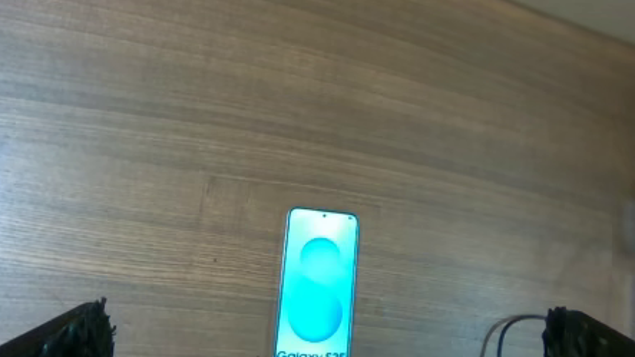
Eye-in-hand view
Prompt: Give the depth of the spot at x=513, y=93 relative to the camera.
(A) 88.7 cm
(B) 54.5 cm
(C) 144.4 cm
Response: (B)

Prompt: the spot at x=632, y=9 vs the spot at x=294, y=128, which is further away
(A) the spot at x=632, y=9
(B) the spot at x=294, y=128
Response: (A)

Prompt: For this image, is the camera closer to the spot at x=566, y=102 or not, when compared with the spot at x=349, y=56?
(A) Yes
(B) No
Response: (B)

Prompt: Judging from the image, how far is the spot at x=294, y=128 from the spot at x=429, y=192?
(A) 15.9 cm
(B) 10.5 cm
(C) 7.0 cm
Response: (A)

Prompt: What is the depth value of the spot at x=429, y=192?
(A) 101.1 cm
(B) 49.2 cm
(C) 427.1 cm
(D) 207.8 cm
Response: (B)

Prompt: How far away from the viewer does the spot at x=472, y=174 sit?
(A) 108.4 cm
(B) 51.0 cm
Response: (B)

Prompt: I'm wondering how far the spot at x=472, y=174 is from the spot at x=513, y=93.
(A) 2.7 cm
(B) 5.7 cm
(C) 12.1 cm
Response: (C)

Prompt: Between the spot at x=566, y=102 and the spot at x=632, y=9, how far is it?
(A) 13.7 cm
(B) 8.4 cm
Response: (A)

